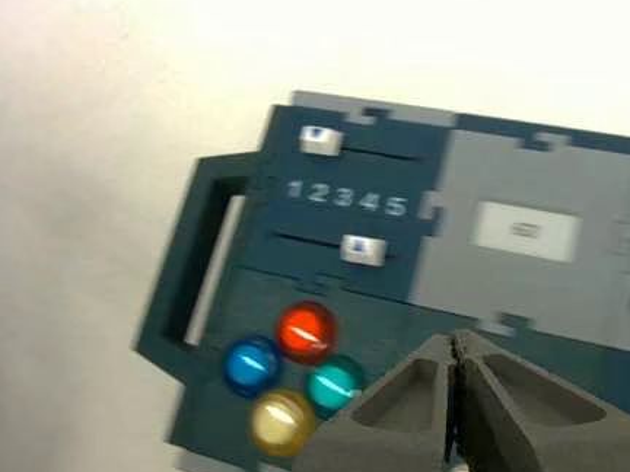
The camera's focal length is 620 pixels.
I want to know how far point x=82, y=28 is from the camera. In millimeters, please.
573
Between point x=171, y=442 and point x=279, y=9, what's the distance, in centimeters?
34.1
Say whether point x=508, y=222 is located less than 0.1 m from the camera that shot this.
No
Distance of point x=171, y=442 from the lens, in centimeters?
33.9
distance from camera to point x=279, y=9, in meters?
0.511
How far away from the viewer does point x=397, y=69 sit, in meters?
0.459
